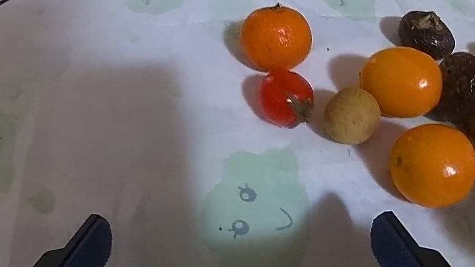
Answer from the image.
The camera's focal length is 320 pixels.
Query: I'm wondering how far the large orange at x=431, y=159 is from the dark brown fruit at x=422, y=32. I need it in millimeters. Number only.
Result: 107
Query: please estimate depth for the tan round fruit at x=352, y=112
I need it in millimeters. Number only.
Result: 137
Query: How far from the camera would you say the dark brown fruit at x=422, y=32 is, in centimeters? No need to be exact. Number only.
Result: 18
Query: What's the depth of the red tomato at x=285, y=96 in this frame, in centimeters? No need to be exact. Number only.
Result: 14
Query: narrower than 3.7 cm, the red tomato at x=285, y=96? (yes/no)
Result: Yes.
